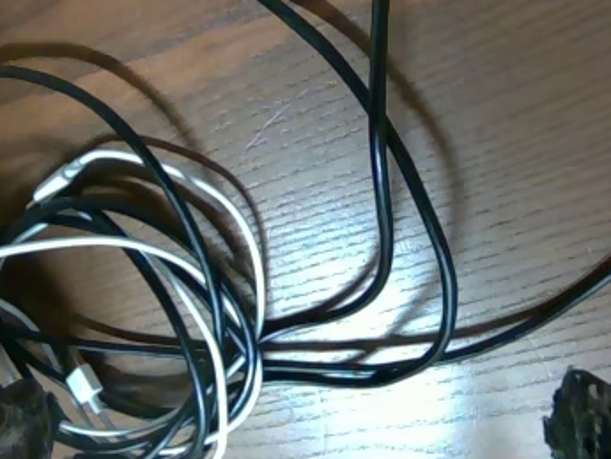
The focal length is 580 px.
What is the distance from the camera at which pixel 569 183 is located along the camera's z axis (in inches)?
7.70

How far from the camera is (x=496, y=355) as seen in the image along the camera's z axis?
22.6 cm

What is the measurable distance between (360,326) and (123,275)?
101 millimetres

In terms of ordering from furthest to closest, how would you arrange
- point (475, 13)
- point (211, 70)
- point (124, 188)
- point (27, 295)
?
1. point (27, 295)
2. point (124, 188)
3. point (211, 70)
4. point (475, 13)

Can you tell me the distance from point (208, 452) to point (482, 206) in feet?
0.553

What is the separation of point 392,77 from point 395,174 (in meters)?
0.034

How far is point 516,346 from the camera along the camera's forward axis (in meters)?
0.223

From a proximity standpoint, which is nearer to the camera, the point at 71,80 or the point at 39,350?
the point at 71,80

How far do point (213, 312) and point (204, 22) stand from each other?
108 mm

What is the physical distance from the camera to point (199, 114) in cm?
20.7

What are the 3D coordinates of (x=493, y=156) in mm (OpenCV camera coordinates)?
(63, -25, 196)

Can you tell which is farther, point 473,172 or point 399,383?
point 399,383

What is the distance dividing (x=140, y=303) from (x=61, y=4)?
12.1cm

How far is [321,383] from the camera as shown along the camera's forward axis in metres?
0.241

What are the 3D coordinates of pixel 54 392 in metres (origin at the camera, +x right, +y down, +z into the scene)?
(-0.120, 0.078, 0.271)

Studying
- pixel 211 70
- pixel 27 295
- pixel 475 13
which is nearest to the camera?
pixel 475 13

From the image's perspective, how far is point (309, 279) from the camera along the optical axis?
0.741 feet

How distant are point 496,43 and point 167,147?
0.120m

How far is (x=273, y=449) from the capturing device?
0.866 feet

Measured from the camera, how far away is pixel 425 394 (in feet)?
0.783

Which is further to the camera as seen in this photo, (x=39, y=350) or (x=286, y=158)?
(x=39, y=350)

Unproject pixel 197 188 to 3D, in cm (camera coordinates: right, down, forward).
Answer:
(-4.1, -1.6, 21.9)

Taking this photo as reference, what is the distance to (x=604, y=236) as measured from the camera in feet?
0.659
